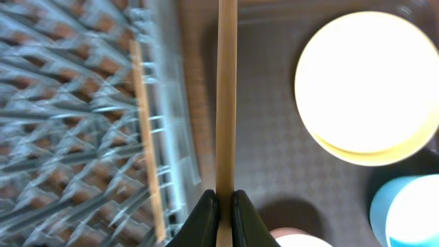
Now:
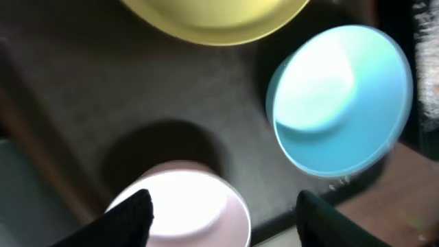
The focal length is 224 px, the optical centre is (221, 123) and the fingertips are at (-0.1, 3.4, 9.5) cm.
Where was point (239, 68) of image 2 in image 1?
[354, 178]
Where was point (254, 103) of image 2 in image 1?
[360, 205]
